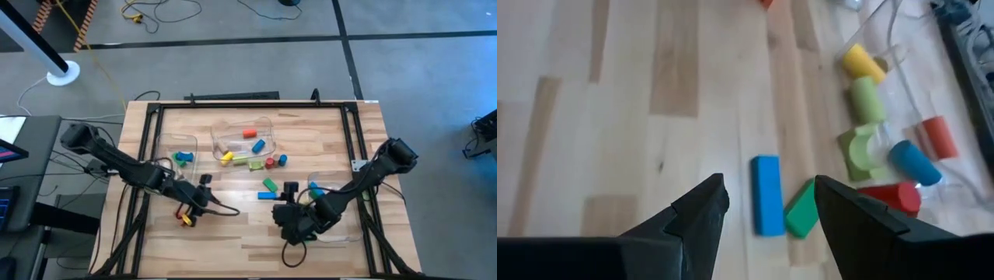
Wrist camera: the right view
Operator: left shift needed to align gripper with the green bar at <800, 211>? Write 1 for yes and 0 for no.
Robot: 0
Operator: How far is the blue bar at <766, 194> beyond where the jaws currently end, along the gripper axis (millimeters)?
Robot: 109 mm
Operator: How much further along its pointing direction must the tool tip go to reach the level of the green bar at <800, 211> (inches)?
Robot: 4.3 in
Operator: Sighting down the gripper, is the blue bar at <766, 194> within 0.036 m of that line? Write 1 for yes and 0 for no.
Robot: 0
